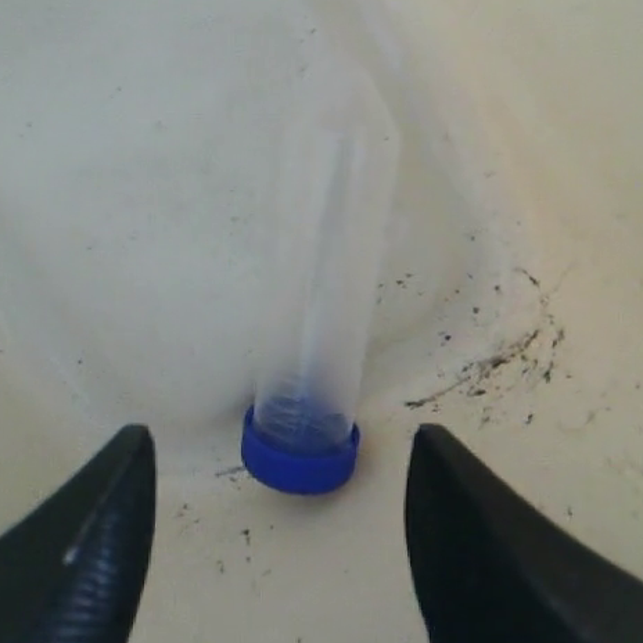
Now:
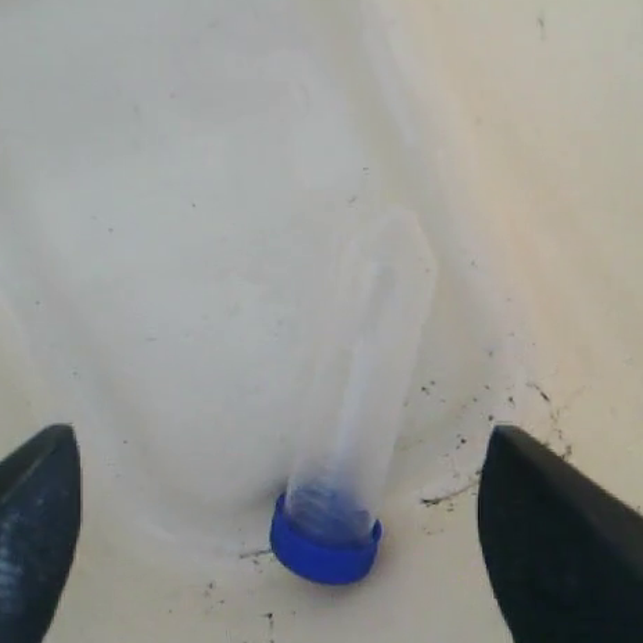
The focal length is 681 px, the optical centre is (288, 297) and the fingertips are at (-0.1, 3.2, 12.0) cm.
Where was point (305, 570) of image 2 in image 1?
[281, 483]
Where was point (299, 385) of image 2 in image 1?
[258, 289]
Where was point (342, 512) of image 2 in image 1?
[316, 419]
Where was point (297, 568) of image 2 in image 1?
[272, 483]
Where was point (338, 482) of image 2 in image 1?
[309, 389]
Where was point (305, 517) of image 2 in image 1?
[277, 428]
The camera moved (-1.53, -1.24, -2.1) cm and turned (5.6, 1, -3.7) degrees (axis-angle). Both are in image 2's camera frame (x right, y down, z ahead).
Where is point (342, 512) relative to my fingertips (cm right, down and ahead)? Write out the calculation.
Match in image 1: (316, 419)
Lens distortion: small
Corrected for the turn = (316, 419) rotated by (-5.6, -1, 3.7) degrees = (294, 490)
Shift in x = 294 - 342 = -48 px
Pixels from centre = 294 - 288 = 6 px
Depth = (focal length · move right - pixels from centre · move ahead) / shift = (681 · (-1.53) - 6 · (-2.1)) / (-48) = (-1041.93 - (-12.6)) / (-48) = -1029.33 / (-48) = 21.4 cm
Right of the camera = (x - centre x) · depth / focal length = (342 - 288) · 21.4 / 681 = 1.7 cm
Down from the camera = (y - centre y) · depth / focal length = (512 - 297) · 21.4 / 681 = 6.8 cm
Offset = (right, down, depth) - fingertips = (1.7, 6.8, 21.4) - (-0.1, 3.2, 12.0) = (1.8, 3.6, 9.4) cm
If I closed now, would that point be between the fingertips? no
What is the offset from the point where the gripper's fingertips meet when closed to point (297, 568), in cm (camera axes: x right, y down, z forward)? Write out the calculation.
Match in image 1: (272, 483)
Lens distortion: small
Corrected for the turn = (272, 483) rotated by (-5.6, -1, 3.7) degrees = (245, 555)
Shift in x = 245 - 297 = -52 px
Pixels from centre = 245 - 288 = -43 px
Depth = (focal length · move right - pixels from centre · move ahead) / shift = (681 · (-1.53) - (-43) · (-2.1)) / (-52) = (-1041.93 - 90.3) / (-52) = -1132.23 / (-52) = 21.8 cm
Right of the camera = (x - centre x) · depth / focal length = (297 - 288) · 21.8 / 681 = 0.3 cm
Down from the camera = (y - centre y) · depth / focal length = (568 - 297) · 21.8 / 681 = 8.7 cm
Offset = (right, down, depth) - fingertips = (0.3, 8.7, 21.8) - (-0.1, 3.2, 12.0) = (0.4, 5.5, 9.8) cm
If I closed now, would that point be between the fingertips? no
